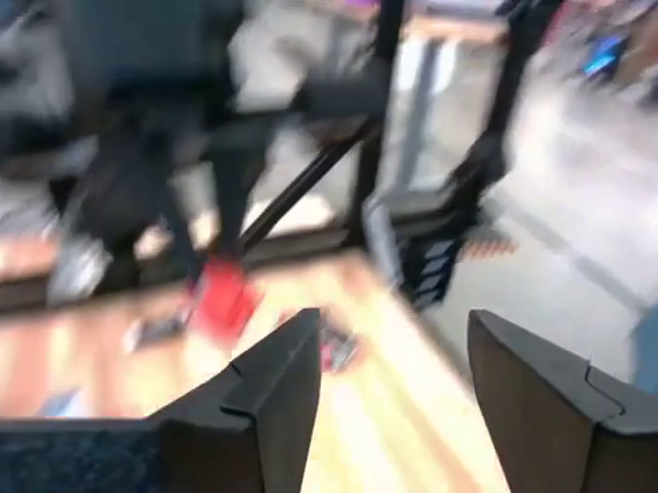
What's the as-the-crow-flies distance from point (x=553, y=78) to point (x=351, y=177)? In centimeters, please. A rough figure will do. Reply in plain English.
I get 552 cm.

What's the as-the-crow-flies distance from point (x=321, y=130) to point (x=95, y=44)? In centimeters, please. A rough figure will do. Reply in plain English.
I get 10 cm.

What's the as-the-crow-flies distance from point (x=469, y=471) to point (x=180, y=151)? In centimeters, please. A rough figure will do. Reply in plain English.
I get 43 cm.

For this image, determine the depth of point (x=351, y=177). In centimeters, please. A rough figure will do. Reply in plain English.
It's 69 cm away.

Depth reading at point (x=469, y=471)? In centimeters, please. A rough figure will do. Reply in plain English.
45 cm or so.

